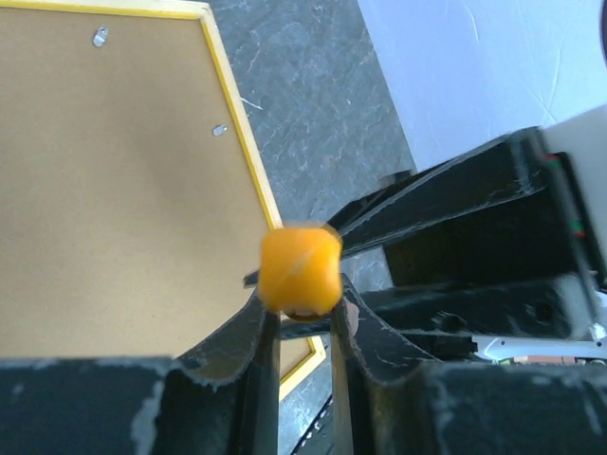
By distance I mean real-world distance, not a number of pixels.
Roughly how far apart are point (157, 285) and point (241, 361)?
12.97 inches

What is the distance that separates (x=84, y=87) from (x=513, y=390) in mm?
404

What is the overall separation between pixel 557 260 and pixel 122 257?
0.327 m

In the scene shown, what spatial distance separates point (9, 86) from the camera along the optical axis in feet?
1.022

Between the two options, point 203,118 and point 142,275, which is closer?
point 142,275

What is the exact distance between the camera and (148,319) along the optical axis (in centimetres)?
36.6

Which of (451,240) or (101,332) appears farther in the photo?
(101,332)

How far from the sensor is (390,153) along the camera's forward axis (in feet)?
2.456

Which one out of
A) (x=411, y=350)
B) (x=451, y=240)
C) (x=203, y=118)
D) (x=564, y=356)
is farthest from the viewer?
(x=203, y=118)

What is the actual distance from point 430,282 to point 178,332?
0.286 meters

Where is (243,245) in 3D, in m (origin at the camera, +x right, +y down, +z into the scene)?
(-0.067, 0.021, 0.457)

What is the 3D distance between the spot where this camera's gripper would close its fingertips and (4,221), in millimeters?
263

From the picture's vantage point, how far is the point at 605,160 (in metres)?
0.134

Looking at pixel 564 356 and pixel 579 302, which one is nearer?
pixel 579 302

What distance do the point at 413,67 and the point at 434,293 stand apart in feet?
2.279

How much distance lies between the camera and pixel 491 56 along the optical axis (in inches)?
26.67

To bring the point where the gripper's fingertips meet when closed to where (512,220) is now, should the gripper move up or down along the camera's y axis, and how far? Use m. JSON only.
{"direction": "up", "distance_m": 0.022}

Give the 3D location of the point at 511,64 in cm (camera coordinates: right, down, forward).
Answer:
(34.5, -26.9, 66.8)

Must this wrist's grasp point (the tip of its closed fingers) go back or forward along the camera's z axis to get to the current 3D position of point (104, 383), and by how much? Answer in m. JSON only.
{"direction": "back", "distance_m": 0.116}

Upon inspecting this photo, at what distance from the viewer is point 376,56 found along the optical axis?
0.751 meters

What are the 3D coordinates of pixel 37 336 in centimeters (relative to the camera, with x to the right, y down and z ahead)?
(-19.6, 8.0, 30.3)

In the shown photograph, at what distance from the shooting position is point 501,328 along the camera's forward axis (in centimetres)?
14.7

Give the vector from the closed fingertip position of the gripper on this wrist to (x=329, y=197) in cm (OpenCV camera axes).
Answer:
(3.7, -6.2, 44.5)

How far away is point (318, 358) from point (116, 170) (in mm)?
342

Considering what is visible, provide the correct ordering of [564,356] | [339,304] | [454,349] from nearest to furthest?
[339,304], [454,349], [564,356]

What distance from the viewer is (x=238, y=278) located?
44.7 cm

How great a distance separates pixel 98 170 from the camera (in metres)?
0.351
